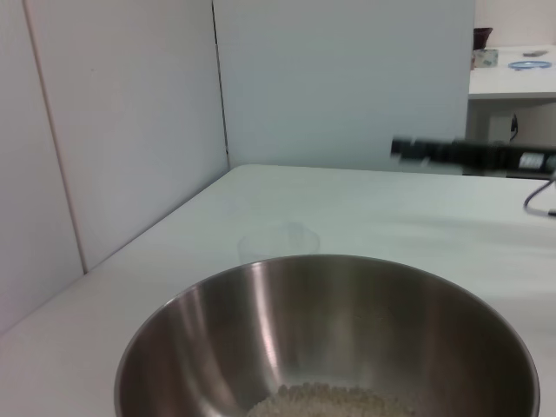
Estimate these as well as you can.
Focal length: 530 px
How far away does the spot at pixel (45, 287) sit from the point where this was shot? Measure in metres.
0.54 m.
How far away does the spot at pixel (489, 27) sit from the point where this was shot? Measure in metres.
2.39 m.
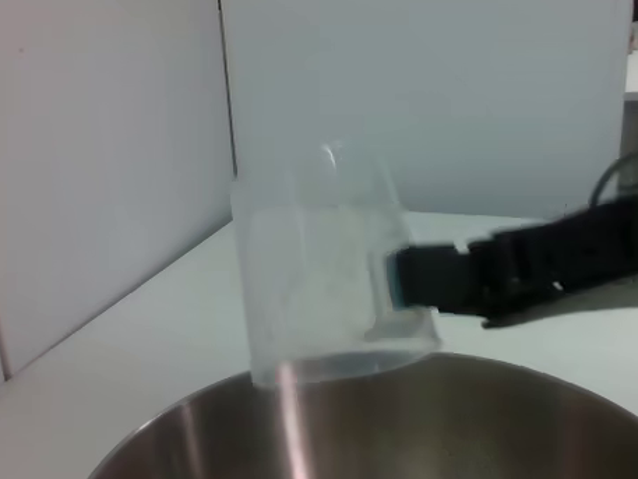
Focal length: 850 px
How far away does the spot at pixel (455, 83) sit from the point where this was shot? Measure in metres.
0.85 m.
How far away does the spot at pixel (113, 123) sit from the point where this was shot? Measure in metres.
0.69 m.
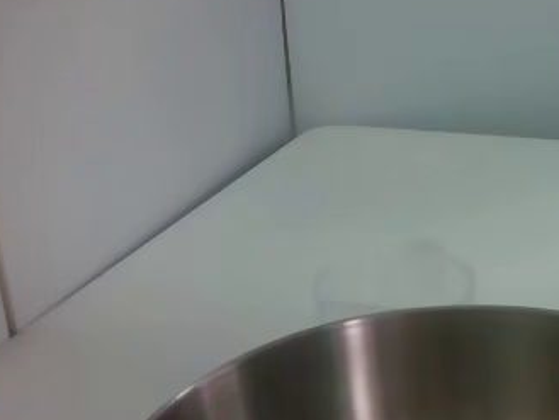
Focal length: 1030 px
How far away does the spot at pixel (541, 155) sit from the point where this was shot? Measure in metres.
0.81 m.
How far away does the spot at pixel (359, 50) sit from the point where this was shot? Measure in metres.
0.90 m.
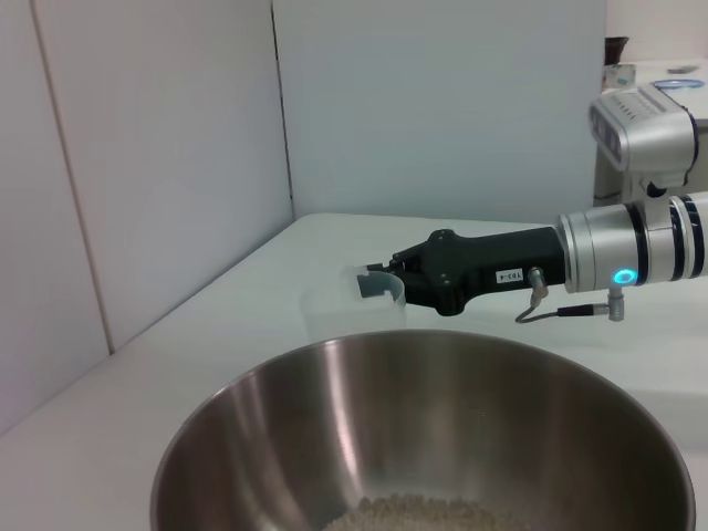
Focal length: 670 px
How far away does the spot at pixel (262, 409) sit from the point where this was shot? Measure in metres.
0.37 m.
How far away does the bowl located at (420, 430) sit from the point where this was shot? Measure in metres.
0.40 m.
